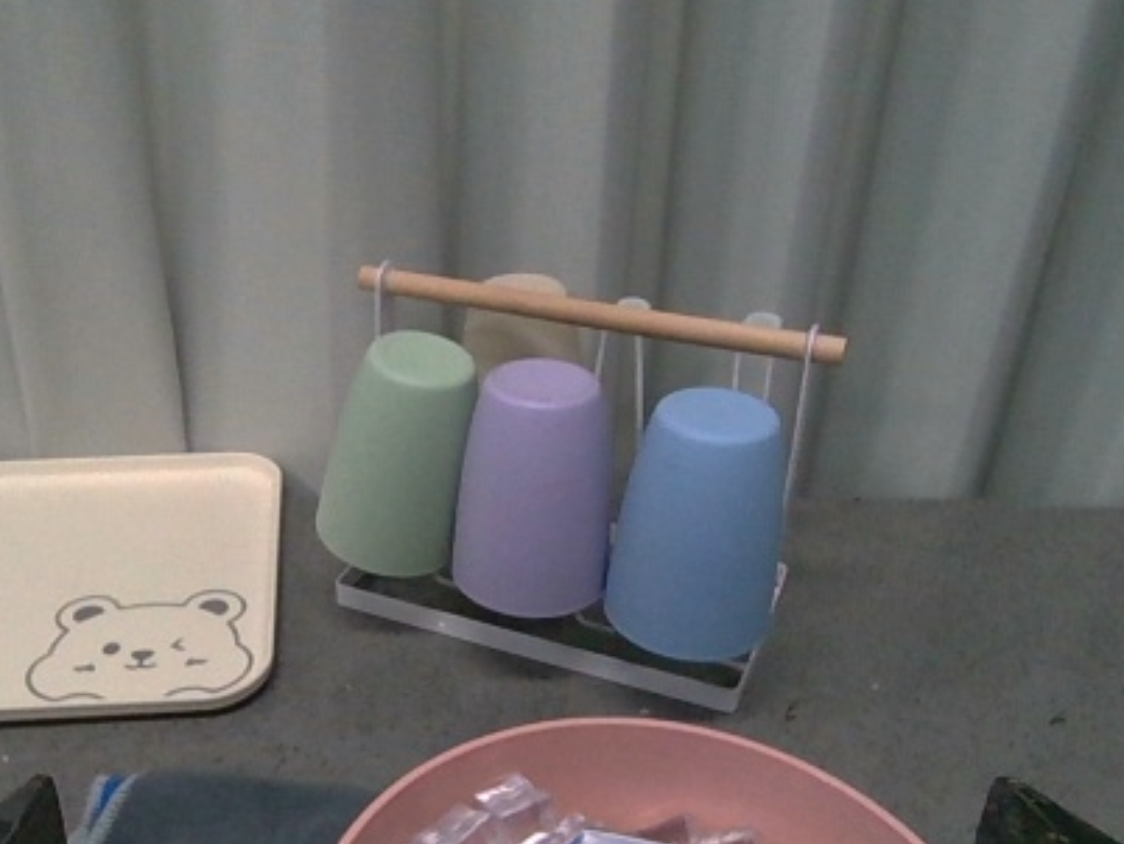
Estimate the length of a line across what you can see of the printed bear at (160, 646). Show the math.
True span ≈ 10.3 cm
Edge pixels: (50, 652), (242, 643)
Span in the image = √((242 - 50)² + (652 - 643)²) = 192 px
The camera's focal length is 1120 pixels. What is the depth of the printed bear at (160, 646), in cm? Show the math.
Distance from the camera = focal length · true span / span in the image = 1120 · 10.3 / 192 = 60.1 cm
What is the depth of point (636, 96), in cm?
64.3
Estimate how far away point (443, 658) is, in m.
0.601
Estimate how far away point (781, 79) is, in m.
0.631
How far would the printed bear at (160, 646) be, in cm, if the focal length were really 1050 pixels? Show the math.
Distance from the camera = focal length · true span / span in the image = 1050 · 10.3 / 192 = 56.3 cm
